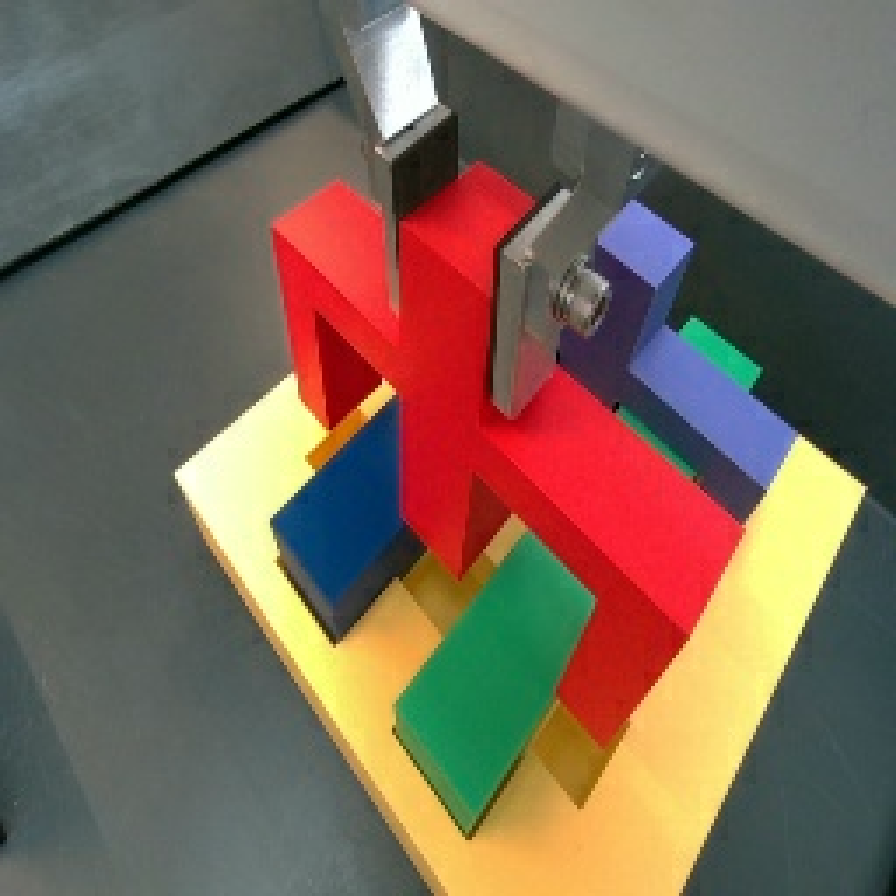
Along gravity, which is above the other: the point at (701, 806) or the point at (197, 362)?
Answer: The one that's higher is the point at (701, 806).
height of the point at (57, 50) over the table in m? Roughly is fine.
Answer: Relative to the table, the height of the point at (57, 50) is 0.06 meters.
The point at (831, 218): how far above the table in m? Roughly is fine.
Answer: The point at (831, 218) is 0.23 meters above the table.
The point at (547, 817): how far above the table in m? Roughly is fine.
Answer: Relative to the table, the height of the point at (547, 817) is 0.05 meters.
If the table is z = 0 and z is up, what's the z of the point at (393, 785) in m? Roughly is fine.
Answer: The point at (393, 785) is 0.05 meters above the table.
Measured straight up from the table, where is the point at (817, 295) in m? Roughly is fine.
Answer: Relative to the table, the height of the point at (817, 295) is 0.06 meters.
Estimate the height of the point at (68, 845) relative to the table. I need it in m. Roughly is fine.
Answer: The point at (68, 845) is 0.00 meters above the table.
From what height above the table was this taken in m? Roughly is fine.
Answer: The camera is 0.26 meters above the table.
